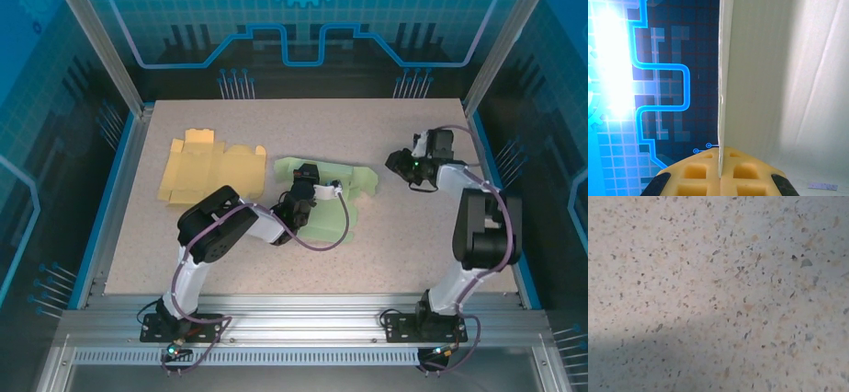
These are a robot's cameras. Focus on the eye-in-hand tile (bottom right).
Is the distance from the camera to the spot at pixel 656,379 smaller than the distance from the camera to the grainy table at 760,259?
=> no
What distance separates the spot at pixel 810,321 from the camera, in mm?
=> 156 millimeters
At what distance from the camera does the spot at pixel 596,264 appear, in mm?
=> 259 millimeters
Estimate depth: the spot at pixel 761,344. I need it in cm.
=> 16.8 centimeters
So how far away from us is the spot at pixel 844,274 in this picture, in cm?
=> 15.1 centimeters
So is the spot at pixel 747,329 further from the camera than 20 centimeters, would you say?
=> no
